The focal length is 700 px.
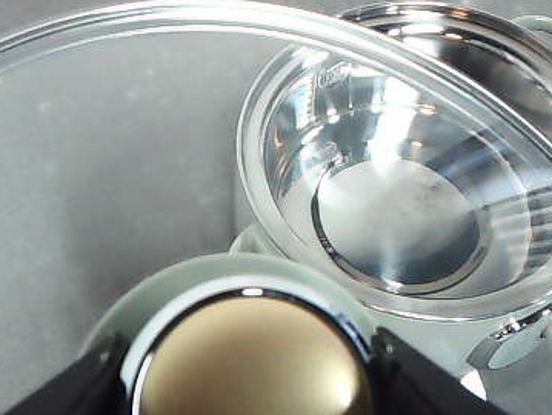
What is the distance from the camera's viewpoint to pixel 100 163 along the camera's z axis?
561 mm

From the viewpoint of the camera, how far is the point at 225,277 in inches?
4.52

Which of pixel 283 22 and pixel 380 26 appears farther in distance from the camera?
pixel 380 26

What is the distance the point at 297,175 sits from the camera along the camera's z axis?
19.50 inches

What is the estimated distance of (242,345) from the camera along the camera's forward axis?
0.110m

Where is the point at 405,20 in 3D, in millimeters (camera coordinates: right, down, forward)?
(91, -133, 501)

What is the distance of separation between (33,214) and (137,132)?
10.6 cm

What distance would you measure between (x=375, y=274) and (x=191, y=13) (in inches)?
12.85

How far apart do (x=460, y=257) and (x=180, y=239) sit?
0.210 meters

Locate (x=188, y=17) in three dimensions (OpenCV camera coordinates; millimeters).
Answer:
(-26, -55, 203)

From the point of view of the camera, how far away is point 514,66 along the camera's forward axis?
1.643 ft

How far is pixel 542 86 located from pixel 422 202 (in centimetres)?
11.3

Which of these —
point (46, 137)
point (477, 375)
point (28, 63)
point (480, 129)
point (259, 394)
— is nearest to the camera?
point (259, 394)

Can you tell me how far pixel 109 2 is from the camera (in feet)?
2.280

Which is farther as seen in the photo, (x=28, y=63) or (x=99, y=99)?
(x=99, y=99)

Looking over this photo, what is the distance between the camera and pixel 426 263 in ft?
1.628

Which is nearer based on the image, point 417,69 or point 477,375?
point 417,69

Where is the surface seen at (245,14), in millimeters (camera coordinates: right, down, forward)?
(-9, -57, 205)

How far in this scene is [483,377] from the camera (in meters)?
0.497

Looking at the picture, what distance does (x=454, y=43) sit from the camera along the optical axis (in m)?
0.508

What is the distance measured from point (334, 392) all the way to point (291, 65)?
0.345m

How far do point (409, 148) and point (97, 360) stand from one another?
39.2cm

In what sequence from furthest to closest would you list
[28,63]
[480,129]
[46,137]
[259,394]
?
[46,137] → [480,129] → [28,63] → [259,394]
